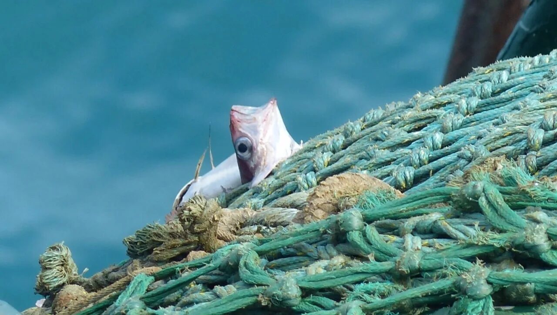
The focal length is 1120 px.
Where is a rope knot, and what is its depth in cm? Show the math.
Location: (55, 269)
Edge pixels: (44, 295), (65, 245)
Span in pixels = √((65 - 44)² + (295 - 245)²) = 54 px
Physical span ≈ 7.5 cm
Depth = focal length · physical span / span in pixels = 1120 · 7.5 / 54 = 155.6 cm
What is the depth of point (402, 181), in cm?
152.5
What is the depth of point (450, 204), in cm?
130.6
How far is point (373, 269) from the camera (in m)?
1.251
